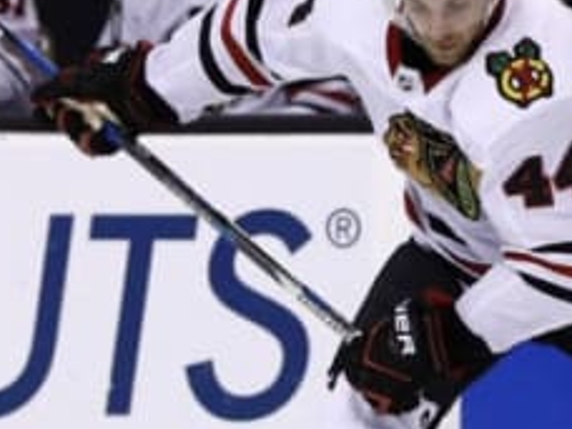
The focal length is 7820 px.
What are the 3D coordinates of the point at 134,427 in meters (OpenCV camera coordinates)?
(-0.27, 0.38, 14.10)

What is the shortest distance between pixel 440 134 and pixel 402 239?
234 centimetres

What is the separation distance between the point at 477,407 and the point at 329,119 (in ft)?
1.91

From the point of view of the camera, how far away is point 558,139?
1130cm

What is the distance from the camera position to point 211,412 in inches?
553

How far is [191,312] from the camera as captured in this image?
14074mm

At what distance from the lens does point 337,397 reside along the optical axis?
39.9 ft

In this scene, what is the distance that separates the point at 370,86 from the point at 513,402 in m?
2.22

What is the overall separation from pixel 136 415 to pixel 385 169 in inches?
25.2

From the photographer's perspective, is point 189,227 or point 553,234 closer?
point 553,234

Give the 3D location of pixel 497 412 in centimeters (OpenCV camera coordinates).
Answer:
(38, 35, 1395)

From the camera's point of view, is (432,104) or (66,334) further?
(66,334)

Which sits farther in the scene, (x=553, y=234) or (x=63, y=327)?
(x=63, y=327)

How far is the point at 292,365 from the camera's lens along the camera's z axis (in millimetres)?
13985

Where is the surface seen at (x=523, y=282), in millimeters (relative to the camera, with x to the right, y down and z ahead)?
(348, 100, 11497)

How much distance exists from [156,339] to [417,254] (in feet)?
6.01

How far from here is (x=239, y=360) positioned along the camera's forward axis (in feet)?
46.0

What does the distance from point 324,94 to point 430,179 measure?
11.0ft

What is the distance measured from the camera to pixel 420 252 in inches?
485

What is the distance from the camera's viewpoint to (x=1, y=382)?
558 inches

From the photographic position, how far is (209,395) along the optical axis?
14.0 metres
